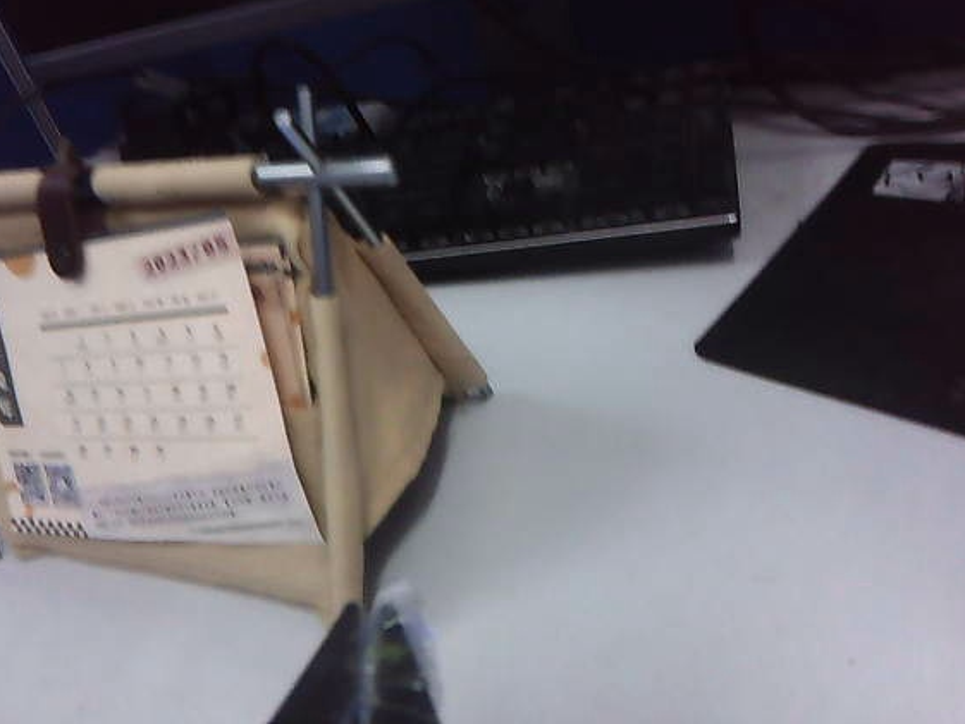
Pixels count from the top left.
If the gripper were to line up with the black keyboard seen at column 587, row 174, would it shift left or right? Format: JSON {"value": "right"}
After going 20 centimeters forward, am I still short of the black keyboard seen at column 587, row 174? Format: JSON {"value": true}
